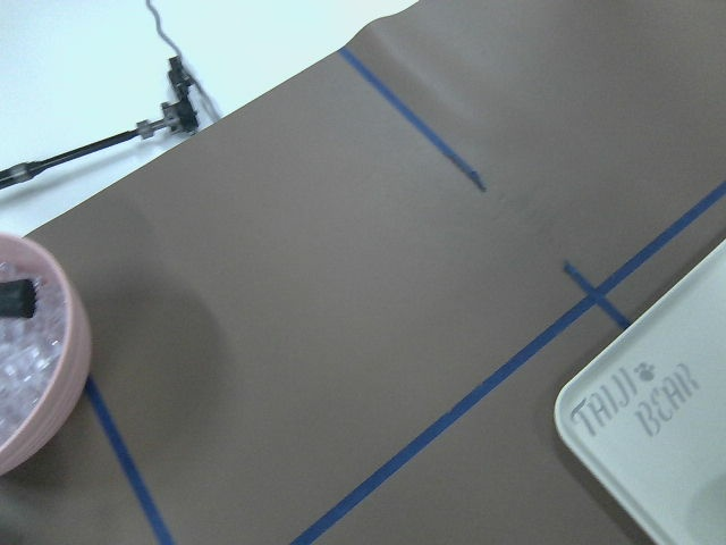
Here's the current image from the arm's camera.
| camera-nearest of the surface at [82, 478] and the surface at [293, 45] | the surface at [82, 478] |
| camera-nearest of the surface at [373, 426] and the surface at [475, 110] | the surface at [373, 426] |
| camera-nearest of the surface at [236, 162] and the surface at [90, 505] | the surface at [90, 505] |
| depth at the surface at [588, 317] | 47.0 cm |
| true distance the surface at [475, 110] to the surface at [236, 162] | 26.2 cm |
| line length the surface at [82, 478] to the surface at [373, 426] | 23.2 cm |
